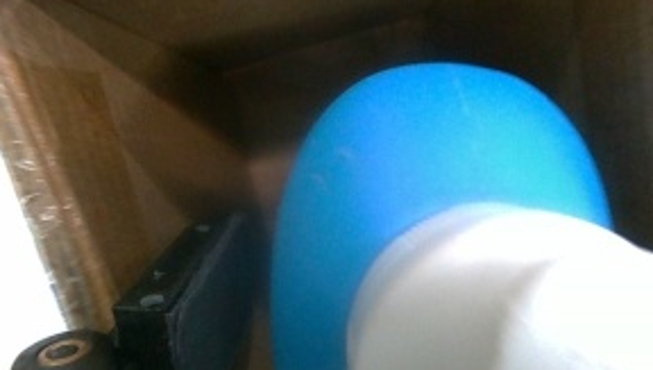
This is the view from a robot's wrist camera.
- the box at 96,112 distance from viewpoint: 3.6 inches
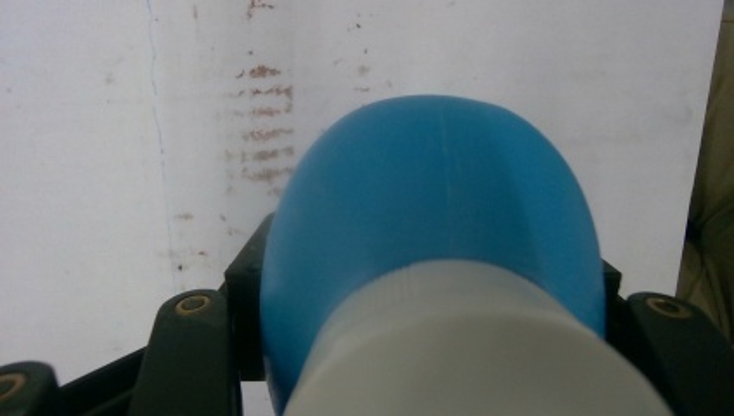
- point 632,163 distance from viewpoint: 8.4 inches
